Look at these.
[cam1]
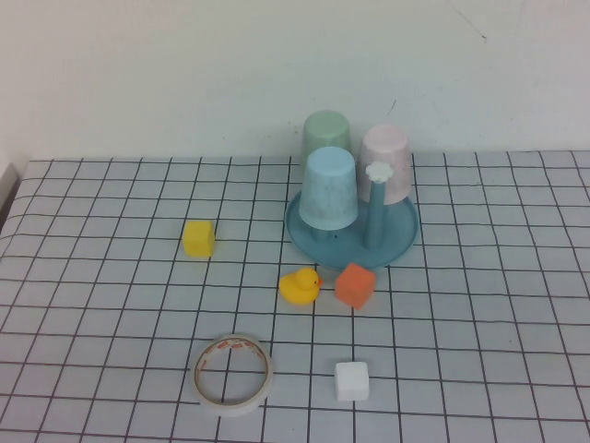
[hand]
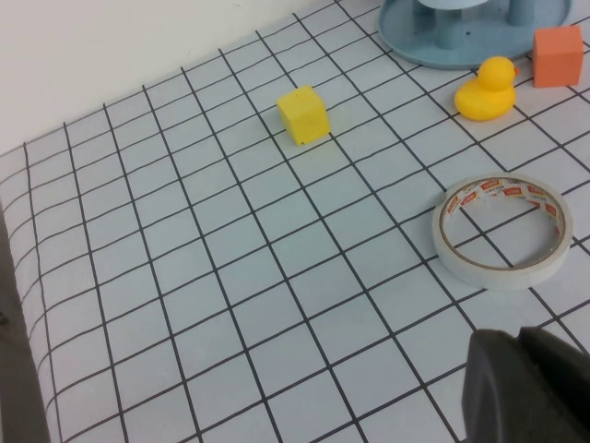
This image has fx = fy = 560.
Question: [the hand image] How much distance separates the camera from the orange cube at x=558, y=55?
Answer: Looks like 464 mm.

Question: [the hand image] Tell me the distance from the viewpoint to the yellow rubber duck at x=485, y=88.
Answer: The yellow rubber duck at x=485, y=88 sits about 465 mm away.

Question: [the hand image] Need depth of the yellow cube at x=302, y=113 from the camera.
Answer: I'd say 487 mm.

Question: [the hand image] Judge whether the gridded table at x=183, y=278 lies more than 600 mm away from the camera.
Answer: No

